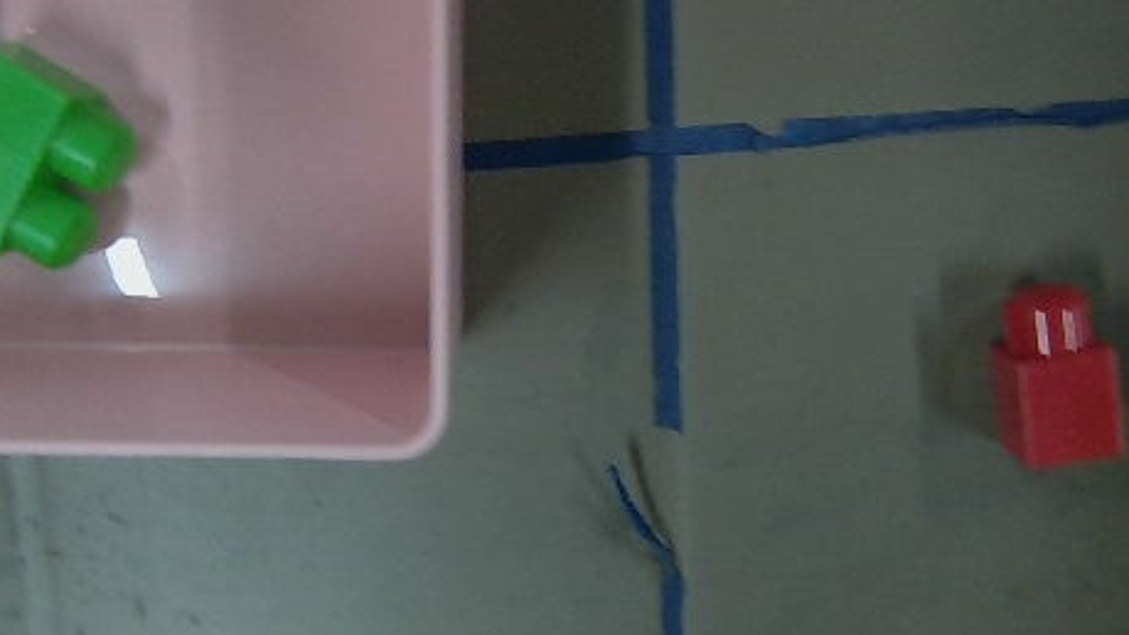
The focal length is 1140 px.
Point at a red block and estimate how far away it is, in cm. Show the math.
Pixel: (1053, 375)
Edge pixels: (1045, 287), (1066, 463)
Apparent size = √((1066 - 1045)² + (463 - 287)²) = 177 px
Real size ≈ 5.9 cm
Depth = focal length × real size / apparent size = 1140 × 5.9 / 177 = 38.0 cm
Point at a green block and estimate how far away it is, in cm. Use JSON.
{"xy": [20, 131], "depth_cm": 37.9}
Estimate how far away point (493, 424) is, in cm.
42.2
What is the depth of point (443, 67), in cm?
30.0
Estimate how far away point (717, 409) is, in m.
0.415
